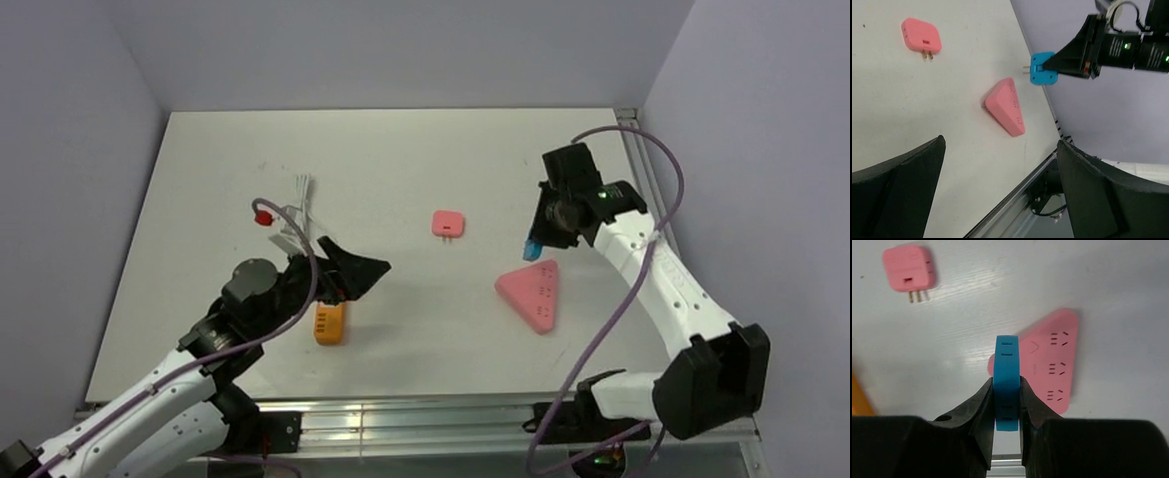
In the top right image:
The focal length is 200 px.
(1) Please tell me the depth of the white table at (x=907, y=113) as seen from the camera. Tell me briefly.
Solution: It's 12.4 inches away.
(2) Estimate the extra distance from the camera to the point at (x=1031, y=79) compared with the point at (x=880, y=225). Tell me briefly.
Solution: The point at (x=1031, y=79) is farther by 13.2 inches.
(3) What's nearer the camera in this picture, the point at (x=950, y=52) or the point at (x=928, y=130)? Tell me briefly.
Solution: The point at (x=928, y=130).
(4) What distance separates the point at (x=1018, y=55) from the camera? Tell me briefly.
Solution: It's about 25.6 inches away.
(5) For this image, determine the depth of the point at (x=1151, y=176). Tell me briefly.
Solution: The depth is 16.2 inches.
